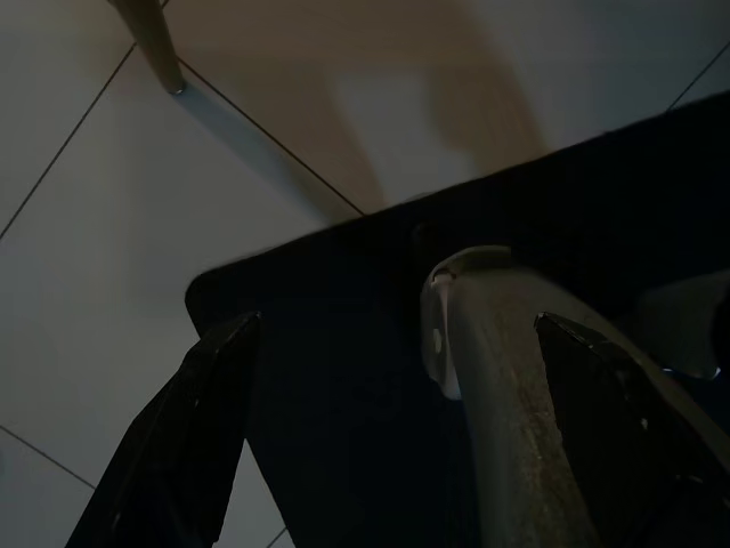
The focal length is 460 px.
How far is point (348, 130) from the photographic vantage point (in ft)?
1.85

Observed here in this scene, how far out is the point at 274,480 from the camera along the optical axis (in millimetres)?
649

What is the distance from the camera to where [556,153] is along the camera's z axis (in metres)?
0.60

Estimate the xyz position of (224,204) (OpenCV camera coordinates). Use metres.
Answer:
(-0.180, -0.090, 0.570)

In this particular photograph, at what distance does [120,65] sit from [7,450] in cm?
52.5

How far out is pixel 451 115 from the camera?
1.871 ft

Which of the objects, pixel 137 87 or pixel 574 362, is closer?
pixel 574 362

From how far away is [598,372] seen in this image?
0.08 metres

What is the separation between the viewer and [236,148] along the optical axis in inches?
22.01

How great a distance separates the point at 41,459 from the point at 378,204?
57.0 centimetres

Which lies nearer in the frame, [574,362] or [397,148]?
[574,362]

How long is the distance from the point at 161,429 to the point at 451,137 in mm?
561

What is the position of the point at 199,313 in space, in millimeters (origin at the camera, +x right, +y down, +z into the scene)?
(-218, 48, 589)

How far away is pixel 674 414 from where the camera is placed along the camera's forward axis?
7.1cm

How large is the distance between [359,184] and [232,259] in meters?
0.19

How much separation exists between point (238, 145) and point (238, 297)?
0.624 feet

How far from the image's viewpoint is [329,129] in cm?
56.2

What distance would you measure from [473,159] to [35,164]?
55.1cm

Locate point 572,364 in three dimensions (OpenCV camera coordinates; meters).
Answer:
(0.043, 0.018, 0.094)

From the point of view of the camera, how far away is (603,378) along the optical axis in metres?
0.08

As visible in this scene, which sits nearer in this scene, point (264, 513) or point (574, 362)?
point (574, 362)
